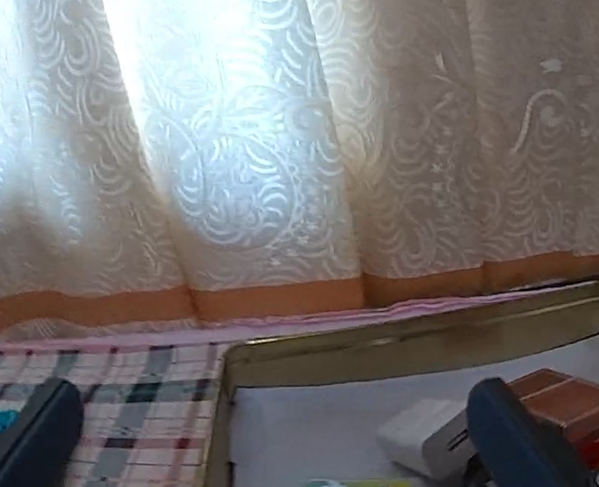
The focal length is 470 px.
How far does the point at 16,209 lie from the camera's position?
375 millimetres

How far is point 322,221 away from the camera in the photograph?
35.3 cm

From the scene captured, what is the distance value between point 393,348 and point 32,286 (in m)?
0.342

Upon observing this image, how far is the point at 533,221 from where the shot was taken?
0.360 meters

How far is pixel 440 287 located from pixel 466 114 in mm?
146

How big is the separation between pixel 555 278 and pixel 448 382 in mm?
197

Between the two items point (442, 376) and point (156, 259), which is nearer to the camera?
point (442, 376)

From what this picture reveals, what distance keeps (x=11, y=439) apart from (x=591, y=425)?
0.214 metres

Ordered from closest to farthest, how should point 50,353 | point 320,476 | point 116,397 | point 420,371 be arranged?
point 320,476 → point 420,371 → point 116,397 → point 50,353

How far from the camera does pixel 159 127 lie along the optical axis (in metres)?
0.331

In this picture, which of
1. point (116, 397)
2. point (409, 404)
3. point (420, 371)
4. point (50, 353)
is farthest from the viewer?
point (50, 353)

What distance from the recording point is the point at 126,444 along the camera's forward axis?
250 mm

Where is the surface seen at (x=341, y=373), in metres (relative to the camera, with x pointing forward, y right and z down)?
(0.269, 0.026, 0.078)

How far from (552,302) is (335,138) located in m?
0.191

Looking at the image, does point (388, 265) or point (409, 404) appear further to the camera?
point (388, 265)

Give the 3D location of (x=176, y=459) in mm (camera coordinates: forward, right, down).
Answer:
(237, -69, 123)

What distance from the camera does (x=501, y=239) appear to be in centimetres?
36.9

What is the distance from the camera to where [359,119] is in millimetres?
337

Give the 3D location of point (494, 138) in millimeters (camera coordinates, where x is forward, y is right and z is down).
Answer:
(334, 153, -83)

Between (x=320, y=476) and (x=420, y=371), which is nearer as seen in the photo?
(x=320, y=476)

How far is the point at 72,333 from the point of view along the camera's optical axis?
39.2 cm

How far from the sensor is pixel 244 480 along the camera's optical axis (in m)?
0.208

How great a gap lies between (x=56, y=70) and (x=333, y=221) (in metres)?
0.241
